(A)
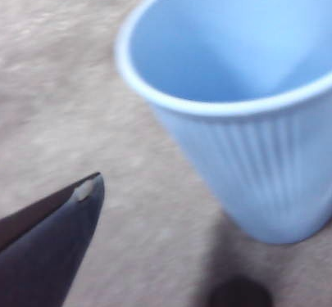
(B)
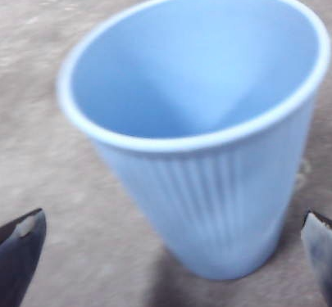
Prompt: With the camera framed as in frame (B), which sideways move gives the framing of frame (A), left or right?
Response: Left

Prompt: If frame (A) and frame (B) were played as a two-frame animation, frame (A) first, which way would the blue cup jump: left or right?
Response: Left

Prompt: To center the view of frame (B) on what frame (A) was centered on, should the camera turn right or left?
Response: Left

